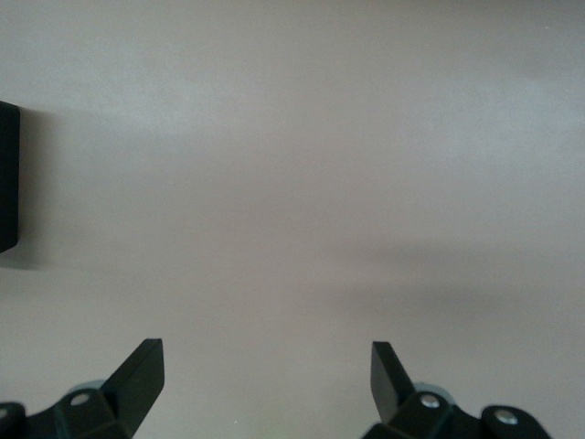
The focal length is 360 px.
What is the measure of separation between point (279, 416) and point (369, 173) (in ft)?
1.499

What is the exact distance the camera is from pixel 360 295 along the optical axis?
595 millimetres

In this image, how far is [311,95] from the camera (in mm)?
538

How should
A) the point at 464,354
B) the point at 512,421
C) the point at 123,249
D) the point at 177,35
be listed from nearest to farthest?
the point at 512,421, the point at 177,35, the point at 123,249, the point at 464,354

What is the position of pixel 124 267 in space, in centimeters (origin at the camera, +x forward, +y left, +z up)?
(57.9, 28.0, -7.7)

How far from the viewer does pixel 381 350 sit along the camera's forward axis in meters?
0.139

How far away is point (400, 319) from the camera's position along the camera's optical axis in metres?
0.603

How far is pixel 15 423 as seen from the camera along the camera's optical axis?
0.100 m

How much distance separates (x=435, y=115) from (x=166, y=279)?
50.4cm

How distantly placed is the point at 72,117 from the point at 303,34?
1.220 feet

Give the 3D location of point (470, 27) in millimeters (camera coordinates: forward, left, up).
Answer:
(525, -263, 289)

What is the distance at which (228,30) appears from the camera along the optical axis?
519 millimetres

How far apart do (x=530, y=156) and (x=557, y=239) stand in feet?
0.486

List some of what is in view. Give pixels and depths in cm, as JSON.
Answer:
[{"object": "bin", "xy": [7, 175], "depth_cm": 52.2}]

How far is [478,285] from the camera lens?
1.954 ft

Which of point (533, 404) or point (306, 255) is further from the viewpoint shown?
point (533, 404)

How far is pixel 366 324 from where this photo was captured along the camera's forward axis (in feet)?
1.980

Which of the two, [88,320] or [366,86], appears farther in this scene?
[88,320]
